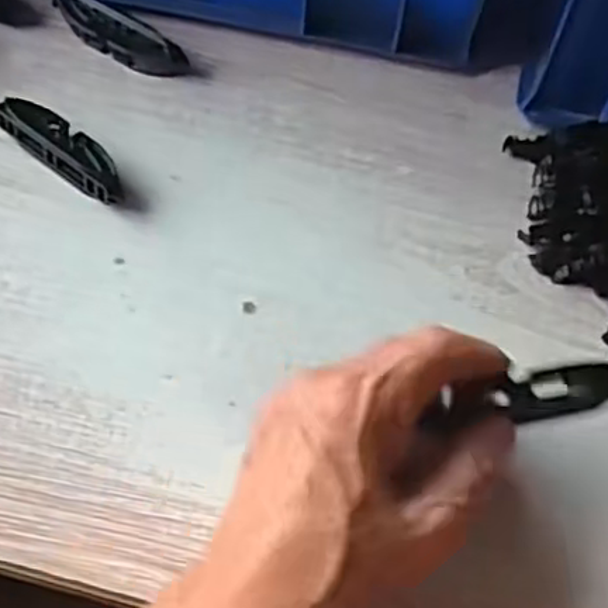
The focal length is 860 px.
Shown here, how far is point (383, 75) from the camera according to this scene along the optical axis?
463mm

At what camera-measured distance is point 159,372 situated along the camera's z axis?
38.0 centimetres

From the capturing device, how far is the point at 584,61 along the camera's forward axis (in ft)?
1.392

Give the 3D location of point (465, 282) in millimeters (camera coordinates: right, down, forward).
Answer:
(76, -10, 411)

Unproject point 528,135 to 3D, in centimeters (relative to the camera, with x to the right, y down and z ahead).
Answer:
(11.4, -8.5, 45.1)

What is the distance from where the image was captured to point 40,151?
1.390ft

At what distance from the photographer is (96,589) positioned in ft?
1.088

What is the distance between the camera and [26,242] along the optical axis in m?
0.406

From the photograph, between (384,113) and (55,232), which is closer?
(55,232)

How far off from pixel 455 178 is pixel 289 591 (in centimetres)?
24.1

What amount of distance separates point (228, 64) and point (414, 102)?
99 mm

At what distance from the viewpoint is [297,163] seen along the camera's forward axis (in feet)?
1.429

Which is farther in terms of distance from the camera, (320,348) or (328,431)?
(320,348)

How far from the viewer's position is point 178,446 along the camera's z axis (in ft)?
1.190

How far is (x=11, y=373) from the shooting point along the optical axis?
37.4 centimetres

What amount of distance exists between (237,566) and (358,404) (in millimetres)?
68

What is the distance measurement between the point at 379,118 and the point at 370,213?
58 mm

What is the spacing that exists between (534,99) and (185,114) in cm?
17.7

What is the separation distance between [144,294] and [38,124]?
0.102 m

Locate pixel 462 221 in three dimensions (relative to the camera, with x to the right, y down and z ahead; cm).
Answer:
(7.7, -4.0, 42.6)

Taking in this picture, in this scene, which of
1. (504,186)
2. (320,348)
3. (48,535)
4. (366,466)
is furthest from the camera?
(504,186)

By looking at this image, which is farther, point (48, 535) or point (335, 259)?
point (335, 259)

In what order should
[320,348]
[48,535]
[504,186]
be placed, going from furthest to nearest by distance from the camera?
[504,186] → [320,348] → [48,535]
